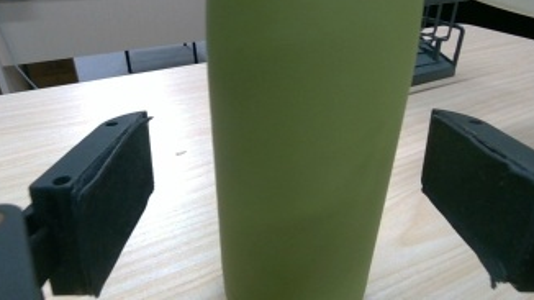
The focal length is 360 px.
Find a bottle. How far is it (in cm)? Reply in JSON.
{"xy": [315, 104], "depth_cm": 9.9}
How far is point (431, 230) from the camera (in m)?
0.223
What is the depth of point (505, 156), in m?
0.072
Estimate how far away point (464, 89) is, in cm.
42.7
